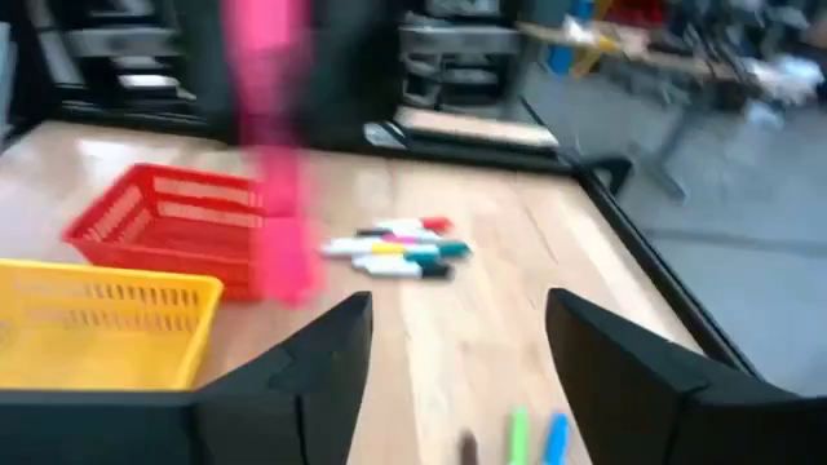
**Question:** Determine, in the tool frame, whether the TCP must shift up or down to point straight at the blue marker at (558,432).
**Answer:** The gripper should go down.

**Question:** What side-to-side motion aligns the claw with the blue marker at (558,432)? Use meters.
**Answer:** 0.093 m to the right, approximately.

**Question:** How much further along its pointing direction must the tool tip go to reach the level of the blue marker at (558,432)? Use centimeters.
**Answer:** About 13.9 cm.

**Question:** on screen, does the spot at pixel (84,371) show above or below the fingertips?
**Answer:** The spot at pixel (84,371) appears below the fingertips in the photo.

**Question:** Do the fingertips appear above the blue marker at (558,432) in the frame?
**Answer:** Yes.

